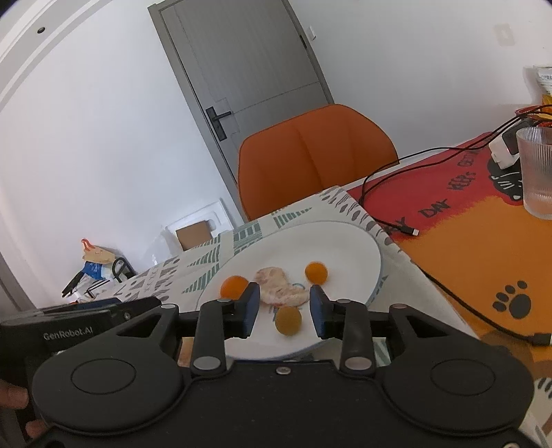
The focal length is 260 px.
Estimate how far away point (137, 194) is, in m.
1.61
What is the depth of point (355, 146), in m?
0.72
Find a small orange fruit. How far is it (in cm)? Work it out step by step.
Pixel: (315, 271)
Edge pixels: (309, 280), (324, 265)
Size in pixels = √((324 - 309)² + (280 - 265)²) = 21 px
Physical size ≈ 2.3 cm
Distance from the camera = focal length · physical size / size in pixels = 260 · 2.3 / 21 = 28.5 cm
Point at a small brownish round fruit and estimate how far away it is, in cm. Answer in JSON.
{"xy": [288, 316], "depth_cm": 22.5}
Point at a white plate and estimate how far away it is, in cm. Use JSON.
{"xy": [351, 255], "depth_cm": 26.8}
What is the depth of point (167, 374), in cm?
4.8
